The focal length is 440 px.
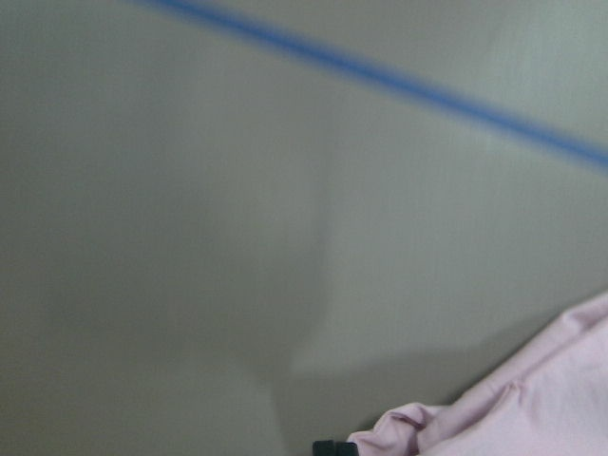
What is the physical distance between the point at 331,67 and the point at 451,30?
0.080 metres

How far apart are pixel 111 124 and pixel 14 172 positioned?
2.03 inches

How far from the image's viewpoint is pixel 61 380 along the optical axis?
199 millimetres

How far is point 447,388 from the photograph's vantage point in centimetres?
21.6

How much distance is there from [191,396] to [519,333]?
16.5 cm

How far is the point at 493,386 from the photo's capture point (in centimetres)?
21.7

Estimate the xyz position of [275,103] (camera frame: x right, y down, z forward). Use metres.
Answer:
(-0.016, -0.070, 0.241)

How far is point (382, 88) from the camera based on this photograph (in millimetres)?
250

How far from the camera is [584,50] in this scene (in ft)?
0.897

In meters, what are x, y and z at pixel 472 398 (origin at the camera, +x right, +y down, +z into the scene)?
(0.082, 0.082, 0.215)

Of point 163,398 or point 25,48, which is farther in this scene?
point 25,48

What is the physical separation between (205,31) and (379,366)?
202 mm

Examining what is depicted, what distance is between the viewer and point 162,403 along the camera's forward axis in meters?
0.202

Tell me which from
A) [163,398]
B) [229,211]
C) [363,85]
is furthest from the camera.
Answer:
[363,85]

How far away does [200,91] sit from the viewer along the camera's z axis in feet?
0.780

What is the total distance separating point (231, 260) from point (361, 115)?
0.107m

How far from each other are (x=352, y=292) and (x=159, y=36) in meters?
0.174

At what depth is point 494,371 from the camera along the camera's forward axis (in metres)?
0.220

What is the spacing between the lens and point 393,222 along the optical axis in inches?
9.17

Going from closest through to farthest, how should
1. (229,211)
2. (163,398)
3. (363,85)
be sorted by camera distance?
(163,398)
(229,211)
(363,85)

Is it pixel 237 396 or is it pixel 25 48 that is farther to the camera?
pixel 25 48

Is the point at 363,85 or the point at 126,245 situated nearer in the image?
the point at 126,245

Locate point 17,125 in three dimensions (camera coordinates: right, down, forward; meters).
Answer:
(-0.145, -0.053, 0.222)
